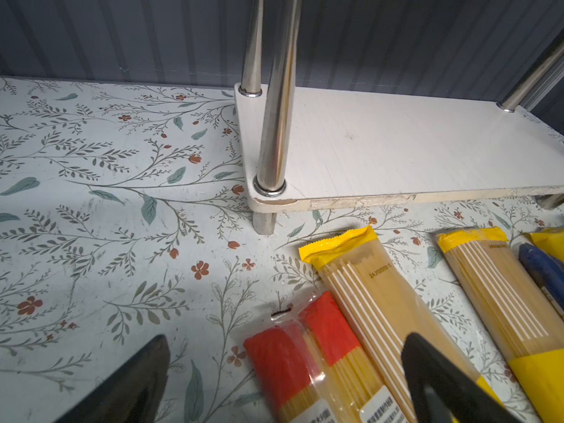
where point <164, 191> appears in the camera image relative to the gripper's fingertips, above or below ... above
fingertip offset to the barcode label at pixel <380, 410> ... right 3 inches, down 4 inches and forward 1 inch
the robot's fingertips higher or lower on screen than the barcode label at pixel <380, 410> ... higher
